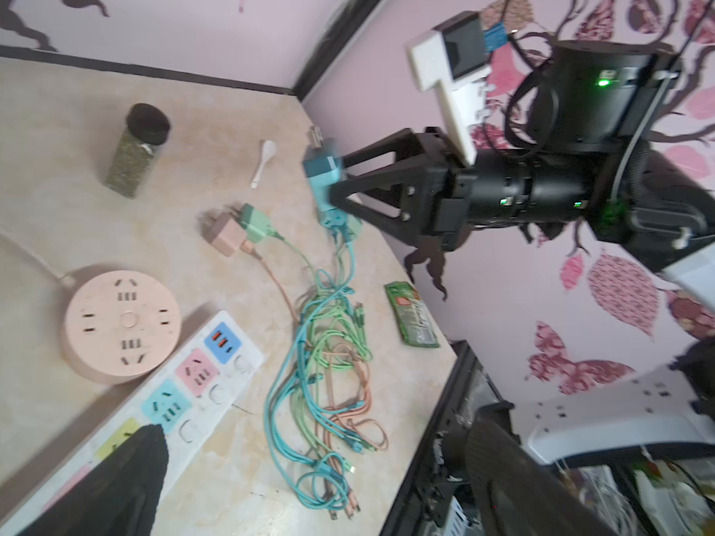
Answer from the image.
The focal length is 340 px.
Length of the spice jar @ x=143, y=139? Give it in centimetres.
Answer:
11.0 cm, roughly.
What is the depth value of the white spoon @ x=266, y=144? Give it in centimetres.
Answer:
The camera is 64.5 cm from the white spoon @ x=266, y=144.
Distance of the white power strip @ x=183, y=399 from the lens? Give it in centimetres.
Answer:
Roughly 32.5 cm from the viewpoint.
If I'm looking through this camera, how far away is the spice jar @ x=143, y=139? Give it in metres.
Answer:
Around 0.353 m.
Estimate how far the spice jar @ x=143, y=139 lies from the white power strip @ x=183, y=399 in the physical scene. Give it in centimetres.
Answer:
Straight line: 25.0 cm.
